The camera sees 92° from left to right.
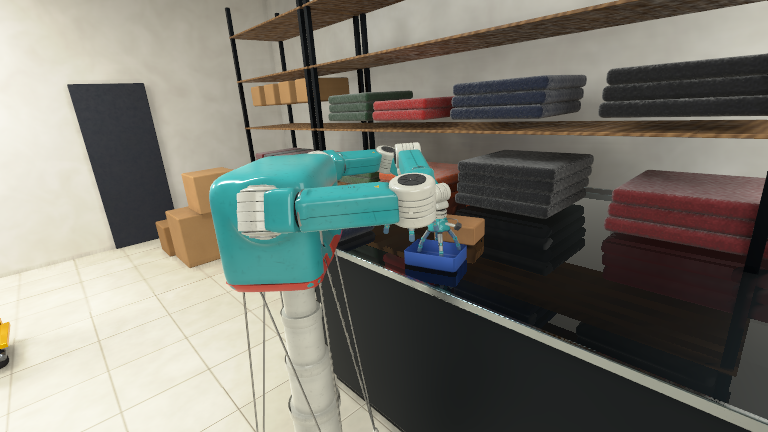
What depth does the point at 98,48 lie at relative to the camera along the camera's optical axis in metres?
3.993

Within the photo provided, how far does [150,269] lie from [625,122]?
414.6cm

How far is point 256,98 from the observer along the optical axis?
3537 millimetres

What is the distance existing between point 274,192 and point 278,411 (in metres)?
1.592

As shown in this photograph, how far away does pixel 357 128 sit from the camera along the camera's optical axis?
2.567 metres

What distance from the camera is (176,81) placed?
4.539 m

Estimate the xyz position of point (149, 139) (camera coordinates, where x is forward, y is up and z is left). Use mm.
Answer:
(4420, 912, 2795)

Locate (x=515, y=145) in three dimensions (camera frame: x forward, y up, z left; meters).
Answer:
(2.945, 0.560, -1.044)

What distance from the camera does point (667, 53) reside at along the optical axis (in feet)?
6.983

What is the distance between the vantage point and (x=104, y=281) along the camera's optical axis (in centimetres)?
354.3

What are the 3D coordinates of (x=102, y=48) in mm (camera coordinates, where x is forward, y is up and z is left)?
(4015, 1813, 3048)

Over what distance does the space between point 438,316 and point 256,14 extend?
5.229m

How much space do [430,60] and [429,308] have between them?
8.801 ft

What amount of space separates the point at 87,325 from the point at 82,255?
1882 mm

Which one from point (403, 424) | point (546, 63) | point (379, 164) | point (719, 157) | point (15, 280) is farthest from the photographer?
point (15, 280)

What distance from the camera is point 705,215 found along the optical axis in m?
1.287

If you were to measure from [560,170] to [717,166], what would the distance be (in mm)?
1184

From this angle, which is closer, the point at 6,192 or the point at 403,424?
the point at 403,424

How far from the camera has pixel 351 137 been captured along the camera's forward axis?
175.18 inches

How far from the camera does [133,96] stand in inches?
167.00

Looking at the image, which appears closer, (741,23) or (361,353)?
(361,353)

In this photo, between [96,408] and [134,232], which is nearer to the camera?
[96,408]

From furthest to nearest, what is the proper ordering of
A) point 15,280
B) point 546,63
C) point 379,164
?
point 15,280, point 546,63, point 379,164
